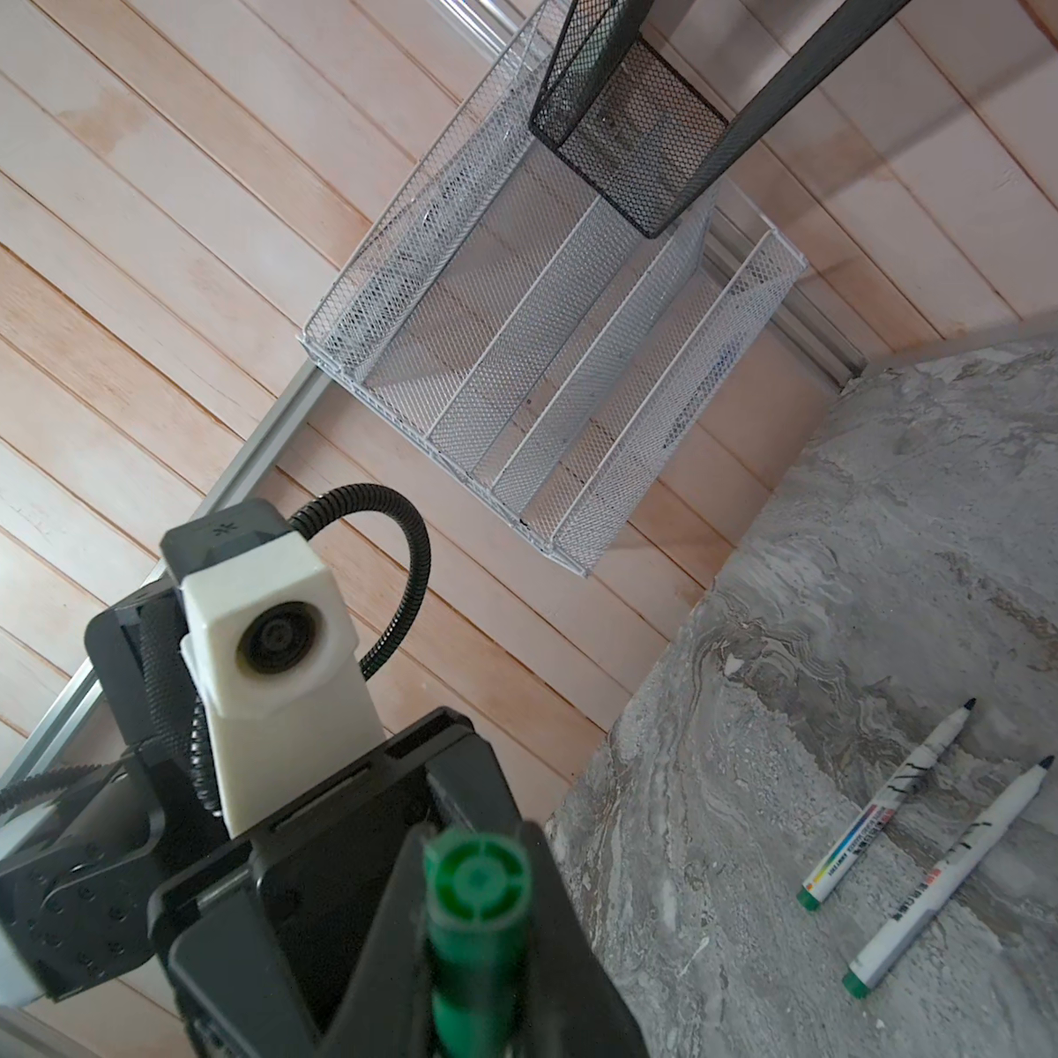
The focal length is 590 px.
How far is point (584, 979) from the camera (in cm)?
6.4
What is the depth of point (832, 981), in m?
0.292
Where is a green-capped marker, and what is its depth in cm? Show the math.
Pixel: (478, 872)
Edge pixels: (428, 942), (525, 942)
Size in the image = 525 - 428 = 97 px
Actual size ~ 1.0 cm
Depth = focal length * actual size / size in the image = 590 * 1.0 / 97 = 6.1 cm
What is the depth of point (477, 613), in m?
0.641
